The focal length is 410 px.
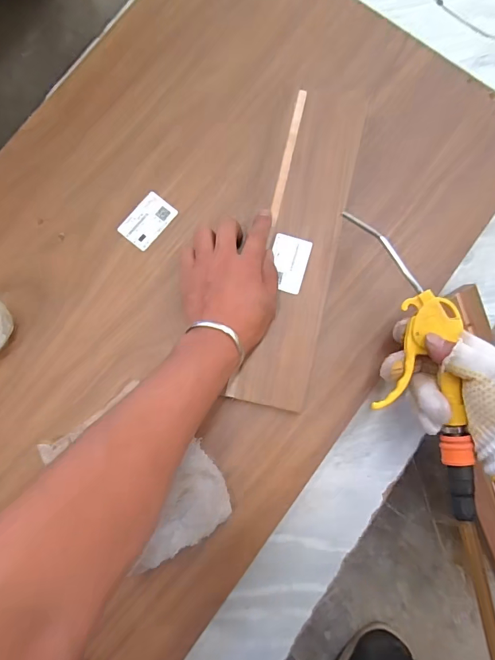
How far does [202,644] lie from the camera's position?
0.41m

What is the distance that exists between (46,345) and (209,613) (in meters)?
0.33

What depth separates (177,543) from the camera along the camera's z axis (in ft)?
1.22

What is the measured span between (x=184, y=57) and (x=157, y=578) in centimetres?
58.9

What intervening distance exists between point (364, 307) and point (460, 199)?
6.72 inches

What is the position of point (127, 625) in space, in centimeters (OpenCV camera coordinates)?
(-12.1, 29.9, 40.0)

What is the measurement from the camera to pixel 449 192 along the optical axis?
0.47 meters

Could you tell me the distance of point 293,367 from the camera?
424mm

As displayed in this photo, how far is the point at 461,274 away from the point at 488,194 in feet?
0.32

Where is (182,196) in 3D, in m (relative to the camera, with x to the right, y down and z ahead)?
(-0.074, -0.152, 0.474)

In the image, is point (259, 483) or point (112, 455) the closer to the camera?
point (112, 455)

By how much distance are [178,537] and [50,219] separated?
0.37 metres

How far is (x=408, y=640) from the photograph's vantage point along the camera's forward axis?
513mm

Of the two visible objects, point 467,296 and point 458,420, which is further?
point 467,296

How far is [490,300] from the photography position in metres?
0.46

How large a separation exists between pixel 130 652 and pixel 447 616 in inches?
15.86

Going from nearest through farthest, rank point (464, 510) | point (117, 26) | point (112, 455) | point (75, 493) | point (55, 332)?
point (75, 493) → point (112, 455) → point (464, 510) → point (55, 332) → point (117, 26)

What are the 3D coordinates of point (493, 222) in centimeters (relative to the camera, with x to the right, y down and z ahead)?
(29.3, -12.8, 48.0)

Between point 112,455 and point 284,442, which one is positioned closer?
point 112,455

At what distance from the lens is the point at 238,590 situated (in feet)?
1.37

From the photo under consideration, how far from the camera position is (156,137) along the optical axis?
1.608ft

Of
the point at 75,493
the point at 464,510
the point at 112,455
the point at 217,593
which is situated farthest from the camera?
the point at 217,593

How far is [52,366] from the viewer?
445 millimetres
